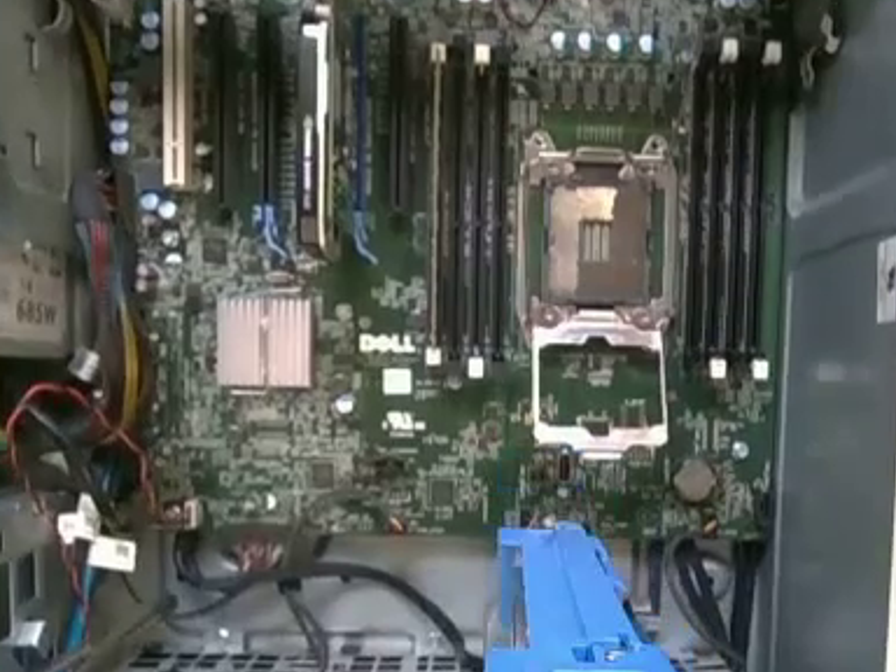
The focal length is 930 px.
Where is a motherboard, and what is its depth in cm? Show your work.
Pixel: (451, 164)
Edge pixels: (137, 207), (778, 219)
Apparent size = sqrt((778 - 137)^2 + (219 - 207)^2) = 641 px
Physical size: about 31.2 cm
Depth = focal length * physical size / apparent size = 930 * 31.2 / 641 = 45.3 cm
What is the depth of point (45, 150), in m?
0.392
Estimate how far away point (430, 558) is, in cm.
47.8
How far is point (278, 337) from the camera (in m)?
0.446
